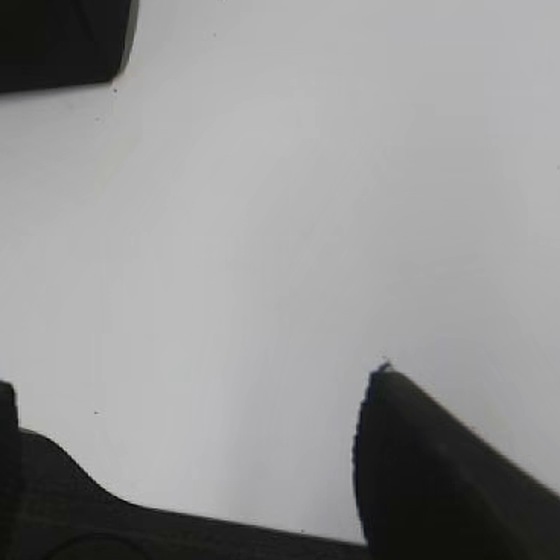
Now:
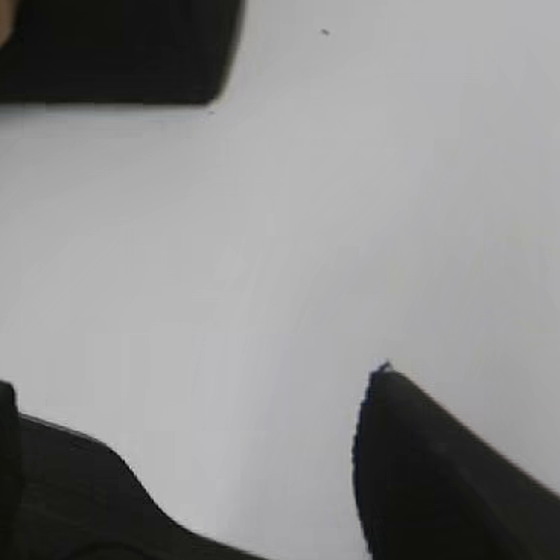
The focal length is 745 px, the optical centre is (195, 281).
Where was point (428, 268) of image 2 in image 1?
[343, 216]
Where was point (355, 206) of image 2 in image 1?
[266, 165]
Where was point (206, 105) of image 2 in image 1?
[109, 83]
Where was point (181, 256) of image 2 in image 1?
[102, 237]
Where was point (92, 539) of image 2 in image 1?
[74, 536]
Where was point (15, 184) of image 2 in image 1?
out of view
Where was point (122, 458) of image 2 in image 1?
[67, 446]
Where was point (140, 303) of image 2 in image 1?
[67, 290]
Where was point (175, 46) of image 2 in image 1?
[64, 26]
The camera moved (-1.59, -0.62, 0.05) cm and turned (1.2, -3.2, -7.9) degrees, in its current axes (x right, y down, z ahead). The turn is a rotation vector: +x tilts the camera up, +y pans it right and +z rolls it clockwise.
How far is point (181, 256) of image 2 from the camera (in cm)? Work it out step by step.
Same point in image 1: (102, 237)
Lens distortion: small
Corrected for the turn = (102, 237) rotated by (-1.2, 3.2, 7.9) degrees = (150, 243)
Shift in x = 150 − 181 = -31 px
Pixels from centre = 150 − 195 = -45 px
Depth = (focal length × move right − pixels from centre × move ahead) / shift = (745 × (-1.59) − (-45) × 0.05) / (-31) = (-1184.55 − (-2.25)) / (-31) = -1182.3 / (-31) = 38.1 cm
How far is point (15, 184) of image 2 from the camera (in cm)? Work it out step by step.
Same point in image 1: out of view, so can't triangulate
Depth by eye ≈ 40.9 cm
